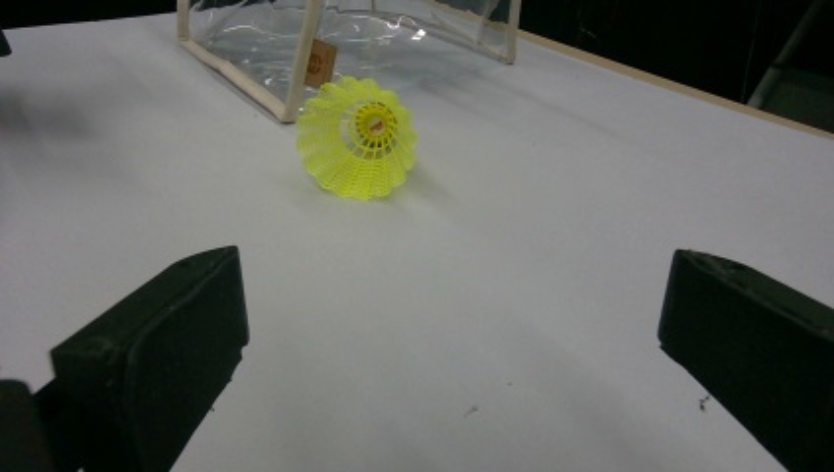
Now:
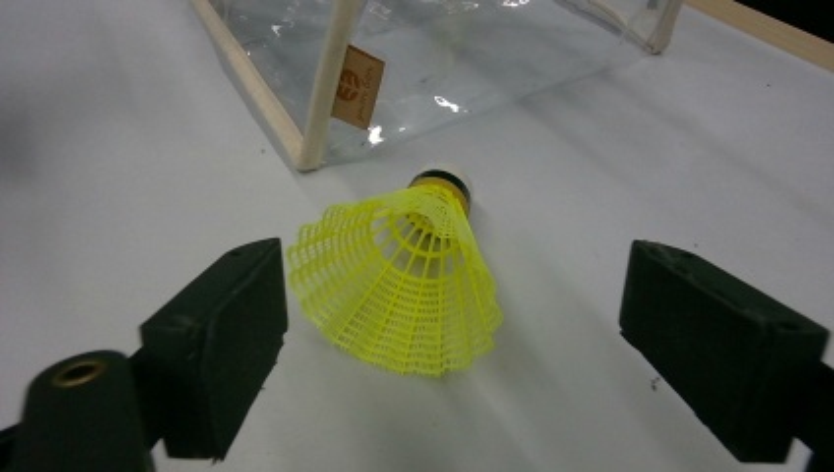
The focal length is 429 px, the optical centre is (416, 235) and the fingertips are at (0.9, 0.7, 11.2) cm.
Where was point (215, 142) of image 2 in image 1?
[219, 113]
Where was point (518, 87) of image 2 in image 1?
[422, 80]
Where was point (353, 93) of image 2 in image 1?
[317, 68]
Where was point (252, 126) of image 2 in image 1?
[244, 105]
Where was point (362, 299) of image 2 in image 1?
[338, 169]
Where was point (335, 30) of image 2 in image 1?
[307, 27]
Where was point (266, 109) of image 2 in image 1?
[254, 92]
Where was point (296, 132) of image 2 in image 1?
[277, 101]
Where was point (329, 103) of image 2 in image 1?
[303, 72]
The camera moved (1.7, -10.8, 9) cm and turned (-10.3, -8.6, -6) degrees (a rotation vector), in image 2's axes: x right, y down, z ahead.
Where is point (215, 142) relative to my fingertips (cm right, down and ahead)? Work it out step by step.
Same point in image 1: (219, 113)
Lens distortion: small
Without the rotation = (219, 113) rotated by (10.3, 8.6, 6) degrees = (299, 16)
Disparity in y = 16 - 142 = -126 px
Pixels from centre = 16 - 235 = -219 px
Depth = (focal length * move down - pixels from centre * move ahead) / disparity = (429 * (-10.8) - (-219) * 9) / (-126) = (-4633.2 - (-1971)) / (-126) = -2662.2 / (-126) = 21.1 cm
Right of the camera = (x - centre x) * depth / focal length = (215 - 416) * 21.1 / 429 = -9.9 cm
Down from the camera = (y - centre y) * depth / focal length = (142 - 235) * 21.1 / 429 = -4.6 cm
Offset = (right, down, depth) - fingertips = (-9.9, -4.6, 21.1) - (0.9, 0.7, 11.2) = (-10.8, -5.3, 9.9) cm
Is that point where the fingertips would close? no
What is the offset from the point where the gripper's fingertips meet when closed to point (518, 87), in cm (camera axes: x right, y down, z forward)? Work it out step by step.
Same point in image 1: (422, 80)
Lens distortion: small
Without the rotation = (422, 80) rotated by (10.3, 8.6, 6) degrees = (513, -13)
Disparity in y = -13 - 87 = -100 px
Pixels from centre = -13 - 235 = -248 px
Depth = (focal length * move down - pixels from centre * move ahead) / disparity = (429 * (-10.8) - (-248) * 9) / (-100) = (-4633.2 - (-2232)) / (-100) = -2401.2 / (-100) = 24.0 cm
Right of the camera = (x - centre x) * depth / focal length = (518 - 416) * 24.0 / 429 = 5.7 cm
Down from the camera = (y - centre y) * depth / focal length = (87 - 235) * 24.0 / 429 = -8.3 cm
Offset = (right, down, depth) - fingertips = (5.7, -8.3, 24.0) - (0.9, 0.7, 11.2) = (4.8, -9.0, 12.8) cm
Is that point where the fingertips would close? no
